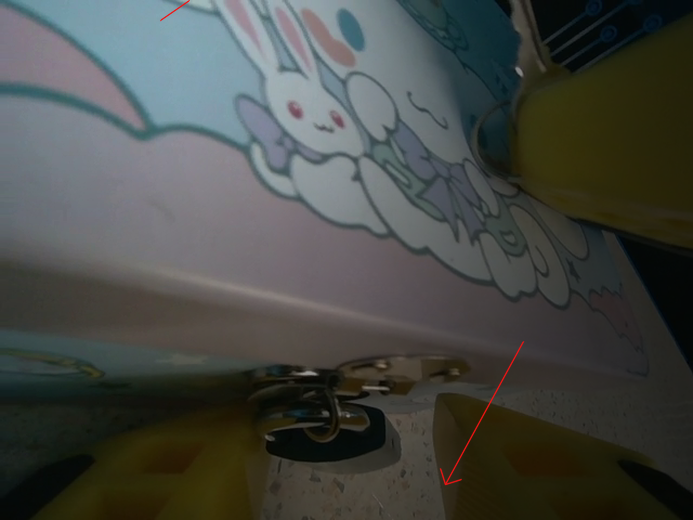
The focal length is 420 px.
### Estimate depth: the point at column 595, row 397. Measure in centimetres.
The estimated depth of the point at column 595, row 397 from the camera is 27.0 centimetres.

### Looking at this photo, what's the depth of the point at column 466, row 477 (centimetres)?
The distance from the camera to the point at column 466, row 477 comes out to 6.9 centimetres.

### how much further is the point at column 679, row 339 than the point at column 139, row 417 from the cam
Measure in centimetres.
Relative to the point at column 139, row 417, the point at column 679, row 339 is further back by 48.2 centimetres.

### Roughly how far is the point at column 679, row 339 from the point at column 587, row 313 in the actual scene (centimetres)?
As the crow flies, the point at column 679, row 339 to the point at column 587, row 313 is 64.8 centimetres.

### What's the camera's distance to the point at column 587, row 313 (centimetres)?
Along the camera's viewing axis, the point at column 587, row 313 is 8.1 centimetres out.

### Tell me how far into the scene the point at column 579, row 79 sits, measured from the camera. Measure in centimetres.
In this image, the depth of the point at column 579, row 79 is roughly 6.7 centimetres.

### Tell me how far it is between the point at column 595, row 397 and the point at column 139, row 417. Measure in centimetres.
The 3D distance between the point at column 595, row 397 and the point at column 139, row 417 comes to 27.8 centimetres.

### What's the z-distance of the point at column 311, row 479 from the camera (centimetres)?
In this image, the depth of the point at column 311, row 479 is roughly 11.2 centimetres.

